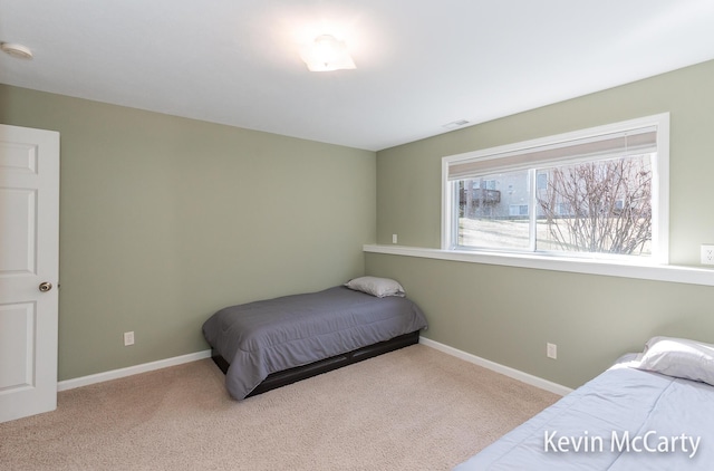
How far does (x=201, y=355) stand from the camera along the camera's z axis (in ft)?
10.8

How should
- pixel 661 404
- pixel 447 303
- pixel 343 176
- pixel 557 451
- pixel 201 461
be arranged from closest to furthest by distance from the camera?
pixel 557 451
pixel 661 404
pixel 201 461
pixel 447 303
pixel 343 176

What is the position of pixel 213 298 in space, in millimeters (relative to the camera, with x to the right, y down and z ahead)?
(-1459, 641, 3355)

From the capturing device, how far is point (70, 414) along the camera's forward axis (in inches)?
91.6

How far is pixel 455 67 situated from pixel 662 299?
2.02m

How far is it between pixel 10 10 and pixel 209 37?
2.94 feet

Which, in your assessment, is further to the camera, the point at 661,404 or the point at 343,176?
the point at 343,176

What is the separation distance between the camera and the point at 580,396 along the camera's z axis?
157cm

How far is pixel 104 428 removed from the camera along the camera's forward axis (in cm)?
219

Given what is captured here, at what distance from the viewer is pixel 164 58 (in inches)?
80.6

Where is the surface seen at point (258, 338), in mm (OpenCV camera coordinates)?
(-781, 817, 2609)

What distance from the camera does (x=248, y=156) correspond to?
3.53 metres

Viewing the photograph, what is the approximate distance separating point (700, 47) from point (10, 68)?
14.0 ft

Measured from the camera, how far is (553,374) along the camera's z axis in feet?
8.77

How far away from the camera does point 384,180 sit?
4.46 metres

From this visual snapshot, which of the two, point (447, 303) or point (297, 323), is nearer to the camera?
point (297, 323)

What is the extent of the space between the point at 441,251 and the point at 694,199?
6.42ft

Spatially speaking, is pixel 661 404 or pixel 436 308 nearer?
pixel 661 404

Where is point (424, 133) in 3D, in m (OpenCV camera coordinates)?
(0.75, -1.13, 3.65)

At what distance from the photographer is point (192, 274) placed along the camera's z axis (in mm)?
3236

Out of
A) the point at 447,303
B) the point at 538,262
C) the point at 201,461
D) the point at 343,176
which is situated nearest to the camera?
the point at 201,461

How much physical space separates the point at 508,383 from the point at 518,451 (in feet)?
6.23

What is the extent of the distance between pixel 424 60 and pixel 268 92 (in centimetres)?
121
